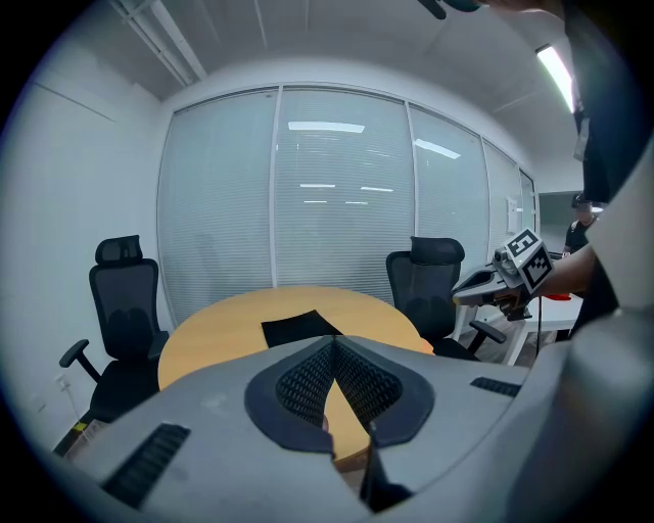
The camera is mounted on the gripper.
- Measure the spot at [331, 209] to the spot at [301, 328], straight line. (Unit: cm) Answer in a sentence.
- The distance is about 76.3 centimetres.
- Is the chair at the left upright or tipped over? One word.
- Upright
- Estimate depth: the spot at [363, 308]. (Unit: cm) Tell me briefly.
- 69.9 centimetres or so.
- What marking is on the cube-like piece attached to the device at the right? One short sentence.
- It has black and white square fiducial-style markers on its faces.
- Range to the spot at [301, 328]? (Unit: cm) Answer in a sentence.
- I'd say 54.0 centimetres.
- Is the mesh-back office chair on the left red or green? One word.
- Black
